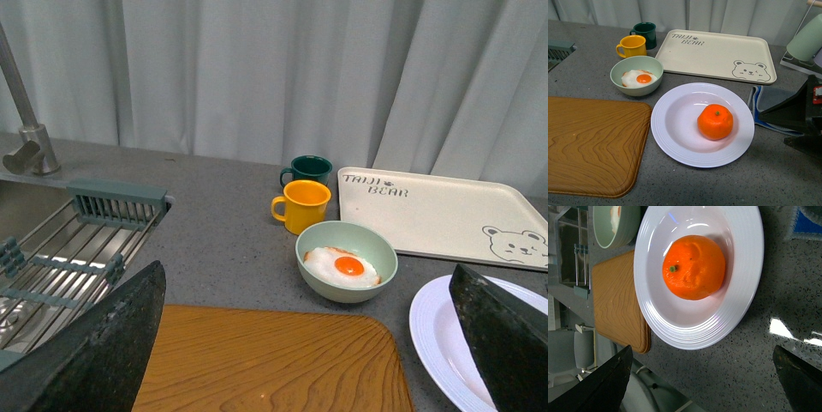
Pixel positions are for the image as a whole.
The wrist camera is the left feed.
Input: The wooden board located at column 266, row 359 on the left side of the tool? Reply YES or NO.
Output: YES
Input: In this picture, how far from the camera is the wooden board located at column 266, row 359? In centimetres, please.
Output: 36.1 cm
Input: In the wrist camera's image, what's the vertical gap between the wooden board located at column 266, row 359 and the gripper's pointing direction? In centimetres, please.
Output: down 25.0 cm
